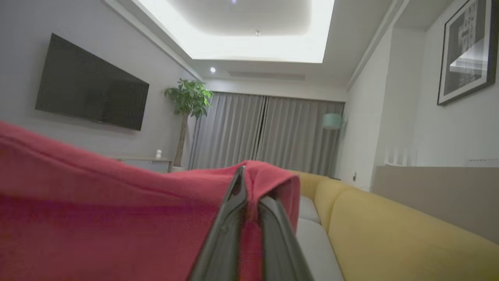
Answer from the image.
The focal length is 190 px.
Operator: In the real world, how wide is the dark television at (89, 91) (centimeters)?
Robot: About 71.9 centimeters, judging by the image.
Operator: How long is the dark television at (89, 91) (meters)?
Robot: My estimate is 1.188 meters.
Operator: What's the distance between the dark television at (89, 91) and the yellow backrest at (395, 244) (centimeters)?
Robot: It comes to 289.1 centimeters.
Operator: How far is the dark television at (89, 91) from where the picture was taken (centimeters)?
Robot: I'd estimate 209.5 centimeters.
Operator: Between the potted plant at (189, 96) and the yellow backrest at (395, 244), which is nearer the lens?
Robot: The yellow backrest.
